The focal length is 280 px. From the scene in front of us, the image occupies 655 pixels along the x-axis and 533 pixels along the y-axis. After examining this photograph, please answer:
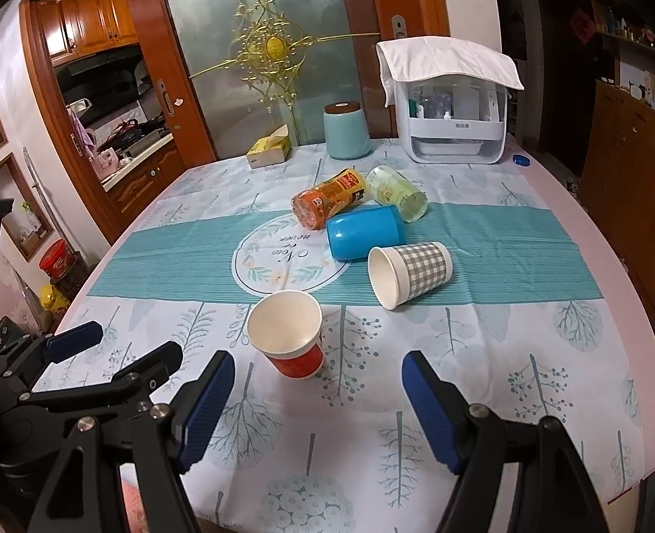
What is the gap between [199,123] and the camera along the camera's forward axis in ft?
2.526

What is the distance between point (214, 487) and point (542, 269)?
49.5 centimetres

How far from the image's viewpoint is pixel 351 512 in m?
0.169

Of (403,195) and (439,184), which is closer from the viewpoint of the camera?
(403,195)

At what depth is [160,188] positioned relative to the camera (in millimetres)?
1554

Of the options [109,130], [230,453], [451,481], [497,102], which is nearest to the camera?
[451,481]

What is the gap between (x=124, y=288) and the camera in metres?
0.442

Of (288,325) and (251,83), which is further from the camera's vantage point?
(251,83)

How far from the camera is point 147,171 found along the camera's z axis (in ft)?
4.686

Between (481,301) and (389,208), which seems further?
(389,208)

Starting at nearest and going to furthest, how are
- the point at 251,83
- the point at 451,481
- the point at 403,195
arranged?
the point at 451,481, the point at 403,195, the point at 251,83

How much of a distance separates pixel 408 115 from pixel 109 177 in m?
1.537

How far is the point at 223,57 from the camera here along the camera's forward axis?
636 millimetres

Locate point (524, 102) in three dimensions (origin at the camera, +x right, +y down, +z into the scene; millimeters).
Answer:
(1983, -1671, 1914)

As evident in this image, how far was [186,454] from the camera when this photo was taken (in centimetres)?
6.1

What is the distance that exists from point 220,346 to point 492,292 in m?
0.352

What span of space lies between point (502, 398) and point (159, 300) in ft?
1.626

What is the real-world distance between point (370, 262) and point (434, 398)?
0.259 meters

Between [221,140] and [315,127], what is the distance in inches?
12.70

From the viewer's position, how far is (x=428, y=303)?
12.62 inches

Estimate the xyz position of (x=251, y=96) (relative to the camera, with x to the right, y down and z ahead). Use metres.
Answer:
(-0.230, -0.536, 0.733)

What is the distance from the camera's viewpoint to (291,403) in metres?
0.256

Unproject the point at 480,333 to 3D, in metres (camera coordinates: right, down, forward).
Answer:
(0.175, 0.074, 0.276)
